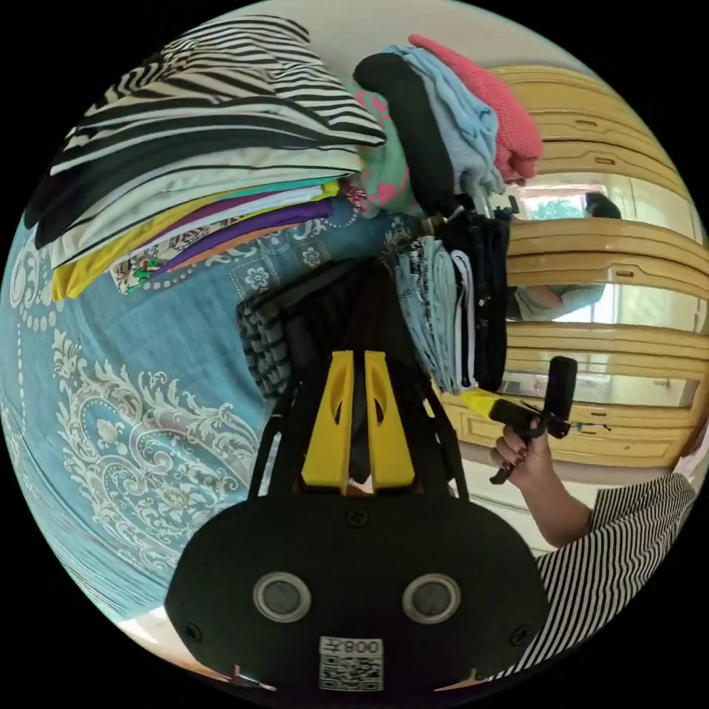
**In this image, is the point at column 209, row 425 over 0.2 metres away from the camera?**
yes

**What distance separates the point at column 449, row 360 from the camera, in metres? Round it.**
0.57 metres

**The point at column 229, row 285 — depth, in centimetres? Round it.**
37 centimetres

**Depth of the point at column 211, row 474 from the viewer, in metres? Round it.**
0.38 metres

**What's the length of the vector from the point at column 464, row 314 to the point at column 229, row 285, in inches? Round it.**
22 inches

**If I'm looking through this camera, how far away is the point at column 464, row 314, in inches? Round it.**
19 inches

